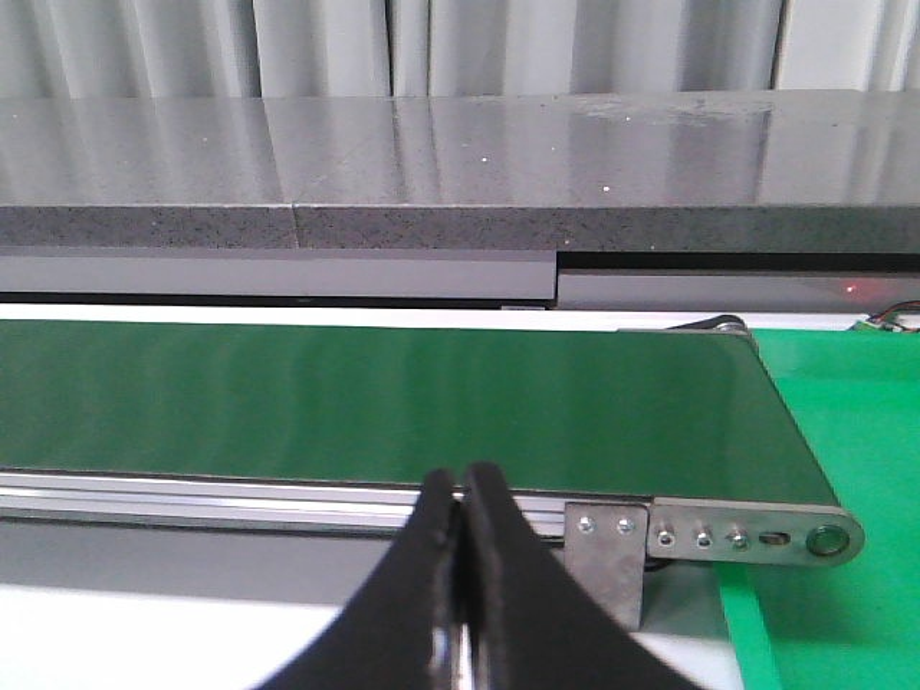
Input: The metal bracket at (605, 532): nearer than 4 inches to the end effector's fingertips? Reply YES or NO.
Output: NO
